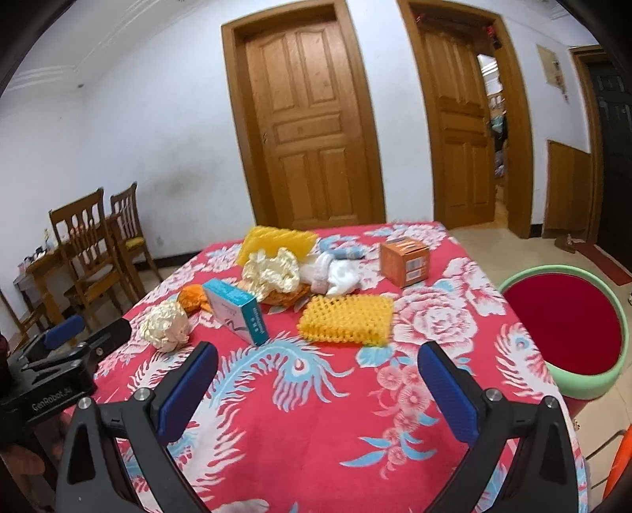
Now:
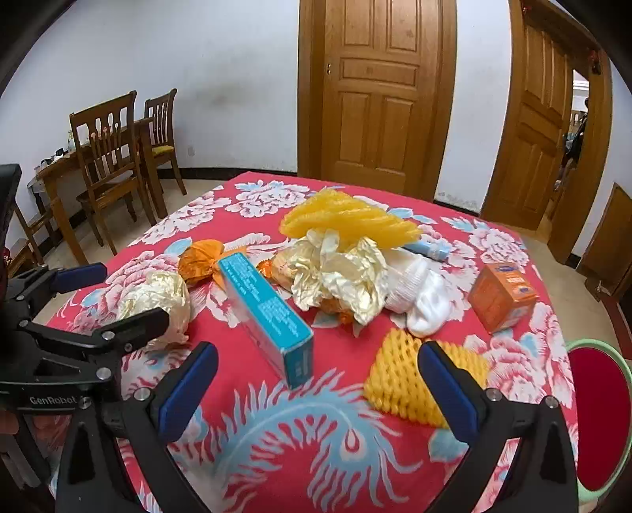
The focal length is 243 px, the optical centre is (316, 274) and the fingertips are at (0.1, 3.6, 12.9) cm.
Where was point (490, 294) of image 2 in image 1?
[388, 260]
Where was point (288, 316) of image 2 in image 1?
[242, 293]
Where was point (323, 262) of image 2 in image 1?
[260, 267]
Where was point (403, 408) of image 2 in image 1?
[326, 333]
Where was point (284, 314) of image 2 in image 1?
[240, 293]
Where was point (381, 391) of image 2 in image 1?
[307, 325]
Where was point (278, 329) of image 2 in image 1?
[237, 299]
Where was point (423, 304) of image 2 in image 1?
[331, 278]
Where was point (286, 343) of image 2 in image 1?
[241, 303]
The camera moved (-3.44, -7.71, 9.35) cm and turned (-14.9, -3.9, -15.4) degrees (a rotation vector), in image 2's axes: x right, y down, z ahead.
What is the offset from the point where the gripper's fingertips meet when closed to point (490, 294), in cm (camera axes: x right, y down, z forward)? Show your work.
In image 1: (388, 260)
Lens distortion: large, but it has little effect on this depth
Without the rotation = (388, 260) rotated by (14.9, 3.9, 15.4) degrees = (420, 218)
Shift in y = 218 - 294 = -76 px
Pixels from centre = 218 - 274 = -56 px
Depth = (focal length × move down - pixels from centre × move ahead) / shift = (243 × (-7.71) - (-56) × 9.35) / (-76) = (-1873.53 - (-523.6)) / (-76) = -1349.93 / (-76) = 17.8 cm
Right of the camera ≈ 15.7 cm
Down from the camera ≈ 1.8 cm
Offset = (right, down, depth) - fingertips = (15.7, 1.8, 17.8) - (0.1, 3.6, 12.9) = (15.6, -1.8, 4.9) cm
Between the fingers? no
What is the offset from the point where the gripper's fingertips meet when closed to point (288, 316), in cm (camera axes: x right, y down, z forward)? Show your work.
In image 1: (242, 293)
Lens distortion: small
Without the rotation = (242, 293) rotated by (14.9, 3.9, 15.4) degrees = (264, 212)
Shift in y = 212 - 316 = -104 px
Pixels from centre = 212 - 274 = -62 px
Depth = (focal length × move down - pixels from centre × move ahead) / shift = (243 × (-7.71) - (-62) × 9.35) / (-104) = (-1873.53 - (-579.7)) / (-104) = -1293.83 / (-104) = 12.4 cm
Right of the camera = (x - centre x) × depth / focal length = (288 - 316) × 12.4 / 243 = -1.4 cm
Down from the camera = (y - centre y) × depth / focal length = (316 - 274) × 12.4 / 243 = 2.1 cm
Offset = (right, down, depth) - fingertips = (-1.4, 2.1, 12.4) - (0.1, 3.6, 12.9) = (-1.5, -1.5, -0.5) cm
Between the fingers? maybe
